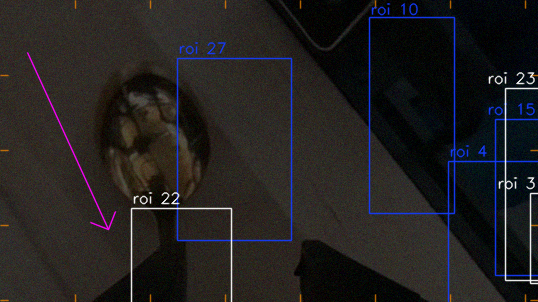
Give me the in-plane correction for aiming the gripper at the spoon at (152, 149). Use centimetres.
2.5 cm left, 2.0 cm up.

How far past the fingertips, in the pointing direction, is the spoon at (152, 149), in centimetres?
2.9 cm.

